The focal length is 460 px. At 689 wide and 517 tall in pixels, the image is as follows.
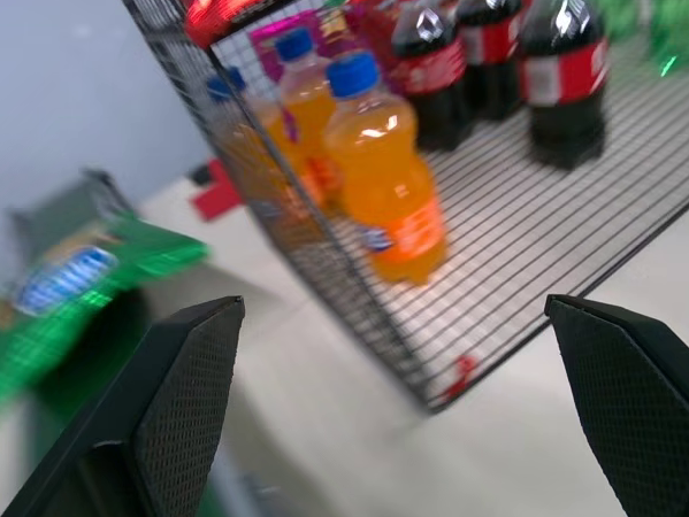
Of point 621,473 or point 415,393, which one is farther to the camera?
point 415,393

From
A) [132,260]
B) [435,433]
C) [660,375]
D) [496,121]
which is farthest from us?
[496,121]

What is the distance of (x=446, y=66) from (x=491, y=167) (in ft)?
0.311

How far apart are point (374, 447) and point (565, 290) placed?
0.493 ft

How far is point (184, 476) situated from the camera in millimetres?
70

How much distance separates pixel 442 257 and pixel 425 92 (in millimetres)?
162

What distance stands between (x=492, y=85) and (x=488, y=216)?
0.487 feet

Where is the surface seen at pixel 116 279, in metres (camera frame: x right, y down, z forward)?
(-0.137, 0.013, 0.274)

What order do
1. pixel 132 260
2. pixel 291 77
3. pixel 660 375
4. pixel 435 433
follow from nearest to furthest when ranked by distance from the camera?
1. pixel 660 375
2. pixel 435 433
3. pixel 132 260
4. pixel 291 77

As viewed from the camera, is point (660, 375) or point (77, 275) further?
point (77, 275)

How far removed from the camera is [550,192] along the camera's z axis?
0.348m

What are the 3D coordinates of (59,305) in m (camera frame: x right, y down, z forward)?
(-0.171, 0.028, 0.271)

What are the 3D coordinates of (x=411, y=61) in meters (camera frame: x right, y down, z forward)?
(0.056, -0.167, 0.381)

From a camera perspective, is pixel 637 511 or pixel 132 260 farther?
pixel 132 260

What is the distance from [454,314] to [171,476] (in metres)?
0.249

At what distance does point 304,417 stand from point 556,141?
0.890 feet

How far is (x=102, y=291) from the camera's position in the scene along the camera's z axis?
27.2cm

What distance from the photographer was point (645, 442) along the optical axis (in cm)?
6.9

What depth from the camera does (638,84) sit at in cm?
41.5

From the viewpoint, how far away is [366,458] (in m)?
0.242

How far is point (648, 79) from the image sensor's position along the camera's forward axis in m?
0.415

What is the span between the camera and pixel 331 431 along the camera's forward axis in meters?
0.262

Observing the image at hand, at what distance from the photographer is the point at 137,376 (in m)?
0.067
